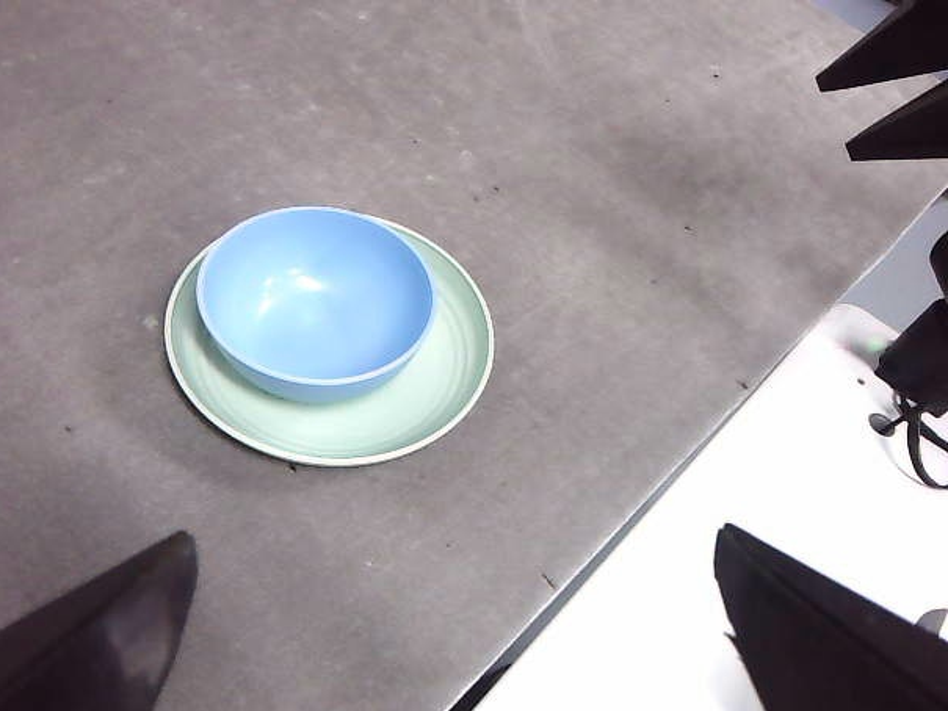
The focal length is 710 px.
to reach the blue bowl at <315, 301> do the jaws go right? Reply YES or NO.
NO
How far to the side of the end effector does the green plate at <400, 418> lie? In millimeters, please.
37 mm to the left
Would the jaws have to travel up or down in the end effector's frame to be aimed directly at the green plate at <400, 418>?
down
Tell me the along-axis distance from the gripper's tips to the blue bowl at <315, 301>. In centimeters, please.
~35 cm
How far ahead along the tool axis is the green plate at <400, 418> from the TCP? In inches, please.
~12 in
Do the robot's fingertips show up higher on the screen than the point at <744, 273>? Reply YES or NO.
NO
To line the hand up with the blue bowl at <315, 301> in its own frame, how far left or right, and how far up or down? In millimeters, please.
96 mm to the left, 48 mm down
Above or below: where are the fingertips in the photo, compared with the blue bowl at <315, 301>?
below
